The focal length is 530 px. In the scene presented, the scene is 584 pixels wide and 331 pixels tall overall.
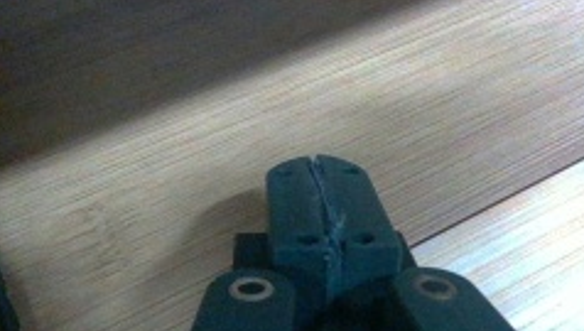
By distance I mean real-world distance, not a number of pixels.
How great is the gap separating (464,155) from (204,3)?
8.3cm

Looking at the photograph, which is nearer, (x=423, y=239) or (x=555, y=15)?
(x=423, y=239)

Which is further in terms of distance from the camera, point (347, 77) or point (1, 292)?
point (347, 77)

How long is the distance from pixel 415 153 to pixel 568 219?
1.42 inches

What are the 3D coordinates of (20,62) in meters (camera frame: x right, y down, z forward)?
(-0.074, -0.028, 0.141)

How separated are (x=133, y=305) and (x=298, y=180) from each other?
0.150 feet

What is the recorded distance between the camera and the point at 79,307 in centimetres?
10.6

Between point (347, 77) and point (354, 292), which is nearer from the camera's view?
point (354, 292)

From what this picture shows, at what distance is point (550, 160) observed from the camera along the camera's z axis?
129 mm

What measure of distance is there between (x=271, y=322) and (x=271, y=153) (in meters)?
0.068

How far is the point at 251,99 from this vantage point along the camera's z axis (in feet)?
0.447

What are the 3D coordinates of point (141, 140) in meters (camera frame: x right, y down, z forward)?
(-0.037, -0.006, 0.129)

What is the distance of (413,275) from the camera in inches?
2.91

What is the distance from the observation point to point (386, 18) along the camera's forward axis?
0.152 meters

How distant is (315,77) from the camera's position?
0.461 feet

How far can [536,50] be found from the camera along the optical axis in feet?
0.483

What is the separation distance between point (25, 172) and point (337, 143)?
2.94 inches

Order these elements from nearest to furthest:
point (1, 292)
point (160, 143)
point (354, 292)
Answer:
point (354, 292), point (1, 292), point (160, 143)

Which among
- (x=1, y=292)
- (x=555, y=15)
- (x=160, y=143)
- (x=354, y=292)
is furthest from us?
(x=555, y=15)

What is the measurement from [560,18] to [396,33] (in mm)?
46

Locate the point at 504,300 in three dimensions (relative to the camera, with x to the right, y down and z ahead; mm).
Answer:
(44, 28, 111)

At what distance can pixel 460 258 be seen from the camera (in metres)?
0.115

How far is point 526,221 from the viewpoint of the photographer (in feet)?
0.395
